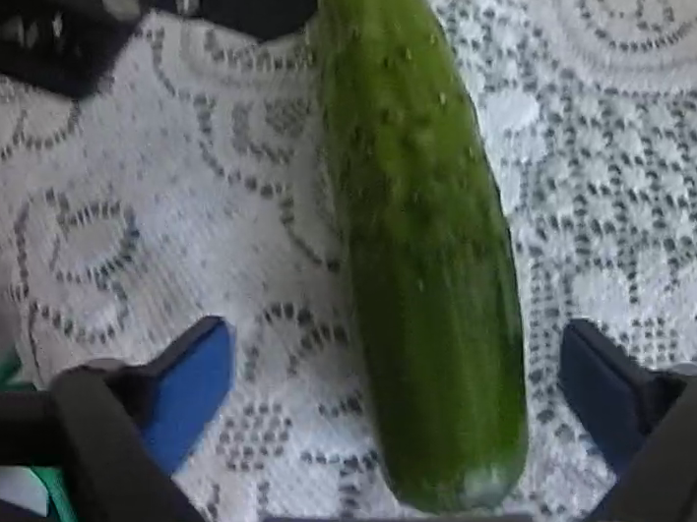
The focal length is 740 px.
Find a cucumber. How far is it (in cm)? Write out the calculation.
Location: (427, 247)
Endpoints: (343, 240), (502, 214)
Apparent size = √((502 − 343)² + (240 − 214)²) = 161 px
Physical size ≈ 3.4 cm
Distance = focal length × physical size / apparent size = 740 × 3.4 / 161 = 15.6 cm
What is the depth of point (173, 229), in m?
0.190
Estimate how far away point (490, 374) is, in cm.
12.9
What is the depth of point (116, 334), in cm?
17.4
